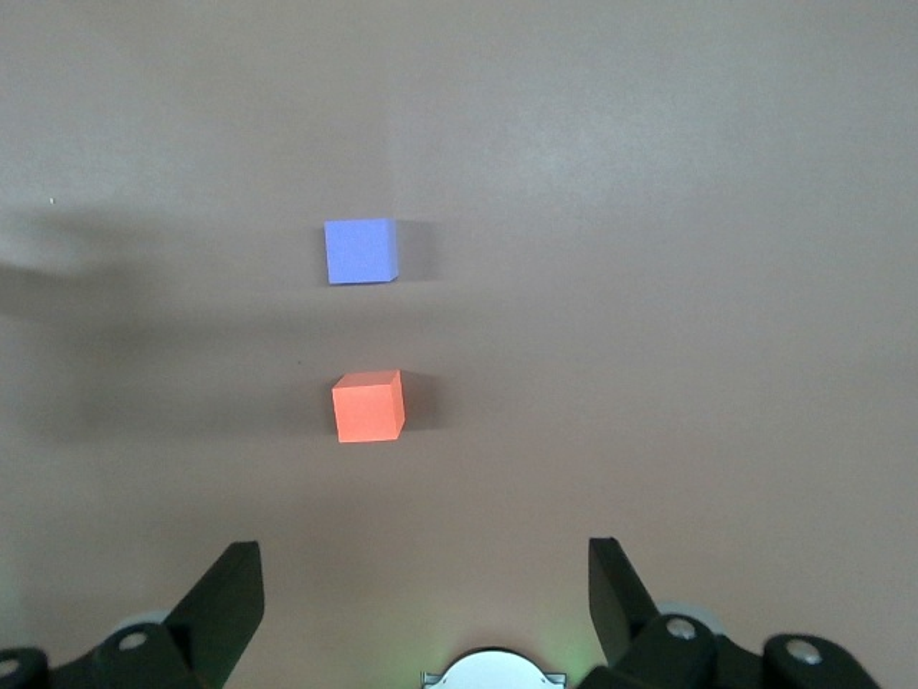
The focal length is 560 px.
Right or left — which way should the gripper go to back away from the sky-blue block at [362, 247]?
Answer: right
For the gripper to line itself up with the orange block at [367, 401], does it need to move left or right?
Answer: left
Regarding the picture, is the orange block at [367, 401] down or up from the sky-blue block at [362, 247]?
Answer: down
